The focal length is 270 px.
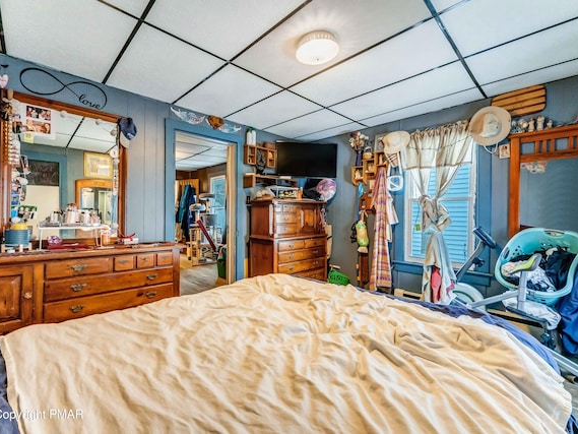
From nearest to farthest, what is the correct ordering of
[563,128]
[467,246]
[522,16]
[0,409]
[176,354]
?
[0,409] < [176,354] < [522,16] < [563,128] < [467,246]

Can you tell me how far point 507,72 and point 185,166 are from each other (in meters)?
6.15

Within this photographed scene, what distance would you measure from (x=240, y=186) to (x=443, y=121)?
104 inches

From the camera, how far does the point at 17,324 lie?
1.82 meters

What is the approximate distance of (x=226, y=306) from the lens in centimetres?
149

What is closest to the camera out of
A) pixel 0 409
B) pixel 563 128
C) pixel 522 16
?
pixel 0 409

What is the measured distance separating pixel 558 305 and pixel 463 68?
213 cm

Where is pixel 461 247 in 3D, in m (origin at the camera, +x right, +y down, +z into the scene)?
(1.99, 0.35, 3.21)

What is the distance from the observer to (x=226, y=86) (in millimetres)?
2586

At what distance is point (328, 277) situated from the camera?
166 inches

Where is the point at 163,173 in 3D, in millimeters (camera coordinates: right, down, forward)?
(-1434, -495, 2999)

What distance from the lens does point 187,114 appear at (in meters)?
3.15

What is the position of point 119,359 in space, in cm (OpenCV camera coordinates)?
(-59, 50, 91)

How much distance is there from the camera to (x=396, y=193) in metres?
3.68

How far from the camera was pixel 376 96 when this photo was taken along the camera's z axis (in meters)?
2.83

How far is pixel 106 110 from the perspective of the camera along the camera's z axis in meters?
2.59

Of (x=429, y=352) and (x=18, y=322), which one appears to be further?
(x=18, y=322)

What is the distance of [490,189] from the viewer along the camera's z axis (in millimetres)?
2973

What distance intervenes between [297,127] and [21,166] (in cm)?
302

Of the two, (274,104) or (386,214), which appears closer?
(274,104)

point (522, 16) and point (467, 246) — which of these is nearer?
point (522, 16)

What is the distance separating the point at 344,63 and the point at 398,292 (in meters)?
2.75

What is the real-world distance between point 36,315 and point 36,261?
394 millimetres
